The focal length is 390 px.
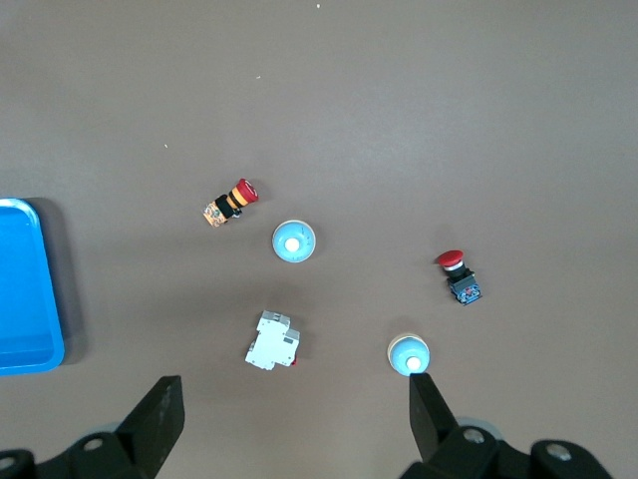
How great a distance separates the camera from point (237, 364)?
2.016 feet

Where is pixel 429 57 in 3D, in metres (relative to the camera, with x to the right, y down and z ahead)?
(0.153, -0.261, 0.545)

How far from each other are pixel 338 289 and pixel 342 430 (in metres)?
0.241

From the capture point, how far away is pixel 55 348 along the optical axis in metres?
0.571

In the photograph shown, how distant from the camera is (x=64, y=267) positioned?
0.587 m

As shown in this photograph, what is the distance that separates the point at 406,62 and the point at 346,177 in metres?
0.182

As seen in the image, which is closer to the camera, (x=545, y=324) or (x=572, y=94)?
(x=572, y=94)

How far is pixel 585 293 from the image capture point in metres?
0.600

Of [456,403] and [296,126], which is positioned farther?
[456,403]

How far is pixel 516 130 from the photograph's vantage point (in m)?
0.561

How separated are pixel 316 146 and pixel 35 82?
1.350 feet

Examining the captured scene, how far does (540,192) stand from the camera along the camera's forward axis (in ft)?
1.888

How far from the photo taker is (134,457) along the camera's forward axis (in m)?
0.112

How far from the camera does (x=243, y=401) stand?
62.5cm

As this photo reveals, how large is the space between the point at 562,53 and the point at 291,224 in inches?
18.00

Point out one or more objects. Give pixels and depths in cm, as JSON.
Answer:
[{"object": "blue tray", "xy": [25, 289], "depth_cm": 58.7}, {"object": "bell", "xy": [408, 353], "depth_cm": 58.5}]

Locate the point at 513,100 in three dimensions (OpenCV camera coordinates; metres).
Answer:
(0.279, -0.204, 0.555)
